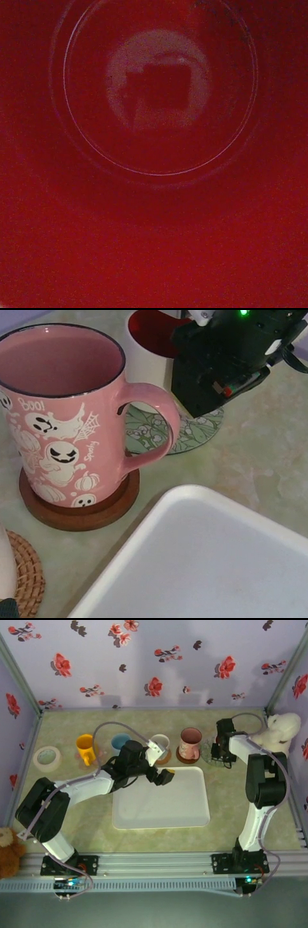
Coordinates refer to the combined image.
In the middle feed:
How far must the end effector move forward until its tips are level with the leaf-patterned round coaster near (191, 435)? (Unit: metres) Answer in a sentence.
To be level with the leaf-patterned round coaster near (191, 435), the gripper must still advance 0.274 metres.

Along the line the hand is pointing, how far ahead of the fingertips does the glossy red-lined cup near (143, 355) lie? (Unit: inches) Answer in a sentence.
The along-axis distance from the fingertips to the glossy red-lined cup near (143, 355) works out to 10.2 inches.

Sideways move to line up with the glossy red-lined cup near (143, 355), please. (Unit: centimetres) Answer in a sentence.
Seen from the wrist camera, the glossy red-lined cup near (143, 355) is offset from the fingertips by 2.7 centimetres left.

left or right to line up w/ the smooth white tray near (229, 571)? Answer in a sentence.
The side of the gripper that the smooth white tray near (229, 571) is on is the right.

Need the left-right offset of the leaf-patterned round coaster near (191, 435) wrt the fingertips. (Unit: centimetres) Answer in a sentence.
The side-to-side move that centers the gripper on the leaf-patterned round coaster near (191, 435) is 2.3 centimetres right.

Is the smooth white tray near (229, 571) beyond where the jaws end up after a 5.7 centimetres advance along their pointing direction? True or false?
True.

